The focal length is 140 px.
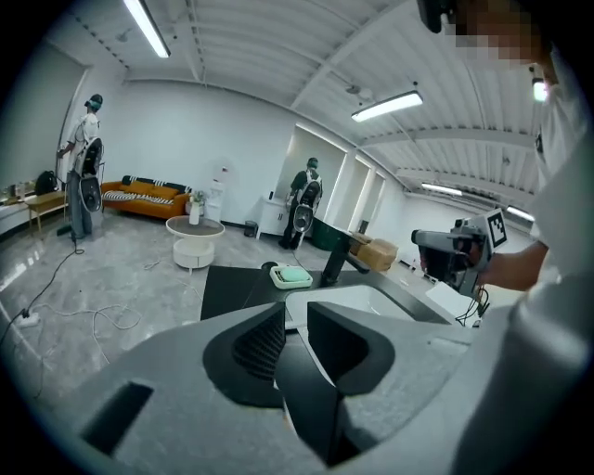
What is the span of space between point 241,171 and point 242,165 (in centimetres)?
11.0

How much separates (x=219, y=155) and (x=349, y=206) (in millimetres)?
3545

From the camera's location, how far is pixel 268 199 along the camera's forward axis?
2.438 m

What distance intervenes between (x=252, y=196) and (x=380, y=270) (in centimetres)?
324.1

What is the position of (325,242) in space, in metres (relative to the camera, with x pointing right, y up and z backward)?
(0.636, -0.174, -3.088)

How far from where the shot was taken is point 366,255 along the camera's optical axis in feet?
9.989

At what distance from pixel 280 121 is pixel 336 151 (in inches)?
60.79

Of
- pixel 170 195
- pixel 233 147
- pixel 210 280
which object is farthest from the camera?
pixel 233 147

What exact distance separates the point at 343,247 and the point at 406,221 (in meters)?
5.853

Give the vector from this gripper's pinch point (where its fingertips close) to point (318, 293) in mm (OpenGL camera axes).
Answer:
(59, -126, -295)

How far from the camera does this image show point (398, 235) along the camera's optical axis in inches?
187.73

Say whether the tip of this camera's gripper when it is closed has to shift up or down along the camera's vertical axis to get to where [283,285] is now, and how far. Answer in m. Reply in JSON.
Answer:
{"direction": "down", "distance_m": 0.085}

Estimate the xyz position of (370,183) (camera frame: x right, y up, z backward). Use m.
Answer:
(2.243, 1.571, -3.829)

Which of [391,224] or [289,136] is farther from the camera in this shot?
[391,224]

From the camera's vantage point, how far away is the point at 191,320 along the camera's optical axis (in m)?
0.803

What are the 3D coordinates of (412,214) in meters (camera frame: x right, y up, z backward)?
(4.417, 0.768, -4.439)

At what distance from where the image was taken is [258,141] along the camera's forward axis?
2.389m

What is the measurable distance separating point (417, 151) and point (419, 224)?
114.68 inches

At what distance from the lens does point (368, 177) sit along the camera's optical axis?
12.573 ft

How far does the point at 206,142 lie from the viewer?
2.050 m

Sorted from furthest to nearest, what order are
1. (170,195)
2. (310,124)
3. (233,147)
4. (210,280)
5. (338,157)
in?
1. (338,157)
2. (310,124)
3. (233,147)
4. (170,195)
5. (210,280)

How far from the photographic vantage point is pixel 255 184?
2.665m

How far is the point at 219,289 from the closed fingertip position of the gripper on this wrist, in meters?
0.278

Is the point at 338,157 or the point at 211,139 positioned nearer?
the point at 211,139

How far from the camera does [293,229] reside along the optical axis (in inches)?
100.00

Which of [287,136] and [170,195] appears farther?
[287,136]

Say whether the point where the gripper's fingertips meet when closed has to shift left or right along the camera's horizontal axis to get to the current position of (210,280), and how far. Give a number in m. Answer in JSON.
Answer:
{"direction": "left", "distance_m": 0.226}
